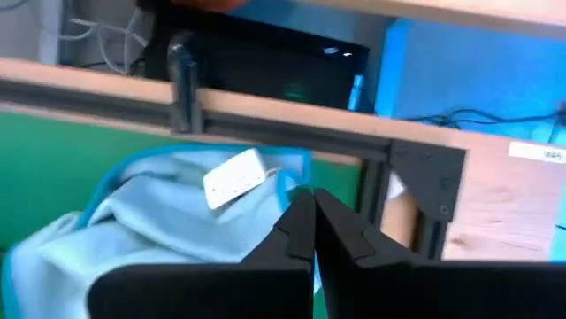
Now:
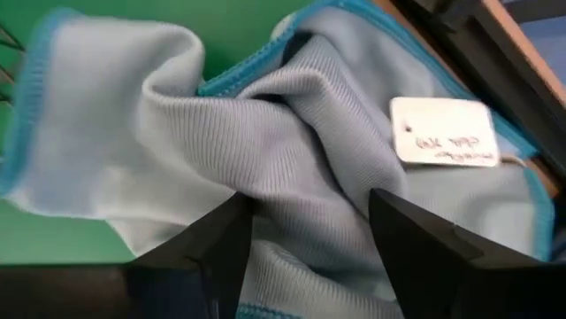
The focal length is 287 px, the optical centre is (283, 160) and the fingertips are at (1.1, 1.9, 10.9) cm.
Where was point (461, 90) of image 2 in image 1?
[242, 147]
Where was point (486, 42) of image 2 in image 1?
[226, 123]
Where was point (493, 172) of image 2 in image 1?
[264, 185]
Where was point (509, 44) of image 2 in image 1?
[237, 117]
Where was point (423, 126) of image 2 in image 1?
[219, 183]
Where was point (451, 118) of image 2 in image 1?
[234, 169]
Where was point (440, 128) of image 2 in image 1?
[229, 179]
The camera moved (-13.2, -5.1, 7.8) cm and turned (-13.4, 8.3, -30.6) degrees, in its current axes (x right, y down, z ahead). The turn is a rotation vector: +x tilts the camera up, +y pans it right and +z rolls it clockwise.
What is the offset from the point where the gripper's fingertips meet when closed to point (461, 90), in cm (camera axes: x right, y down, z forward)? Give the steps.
Match in image 1: (242, 147)
Lens distortion: small
With the camera's turn undone = (242, 147) rotated by (13.4, -8.3, 30.6) degrees = (229, 47)
Disparity in x = 229 - 461 = -232 px
Pixels from centre = 229 - 283 = -54 px
Depth = (focal length · move right - pixels from centre · move ahead) / disparity = (287 · (-13.2) - (-54) · 7.8) / (-232) = (-3788.4 - (-421.2)) / (-232) = -3367.2 / (-232) = 14.5 cm
Right of the camera = (x - centre x) · depth / focal length = (461 - 283) · 14.5 / 287 = 9.0 cm
Down from the camera = (y - centre y) · depth / focal length = (90 - 160) · 14.5 / 287 = -3.5 cm
Offset = (right, down, depth) - fingertips = (9.0, -3.5, 14.5) - (1.1, 1.9, 10.9) = (7.9, -5.4, 3.6) cm
Between the fingers? no
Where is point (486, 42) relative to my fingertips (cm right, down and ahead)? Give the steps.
Match in image 1: (226, 123)
Lens distortion: small
With the camera's turn undone = (226, 123) rotated by (13.4, -8.3, 30.6) degrees = (226, 13)
Disparity in x = 226 - 486 = -260 px
Pixels from centre = 226 - 283 = -57 px
Depth = (focal length · move right - pixels from centre · move ahead) / disparity = (287 · (-13.2) - (-57) · 7.8) / (-260) = (-3788.4 - (-444.6)) / (-260) = -3343.8 / (-260) = 12.9 cm
Right of the camera ≈ 9.3 cm
Down from the camera ≈ -5.3 cm
Offset = (right, down, depth) - fingertips = (9.3, -5.3, 12.9) - (1.1, 1.9, 10.9) = (8.2, -7.2, 2.0) cm
Between the fingers? no
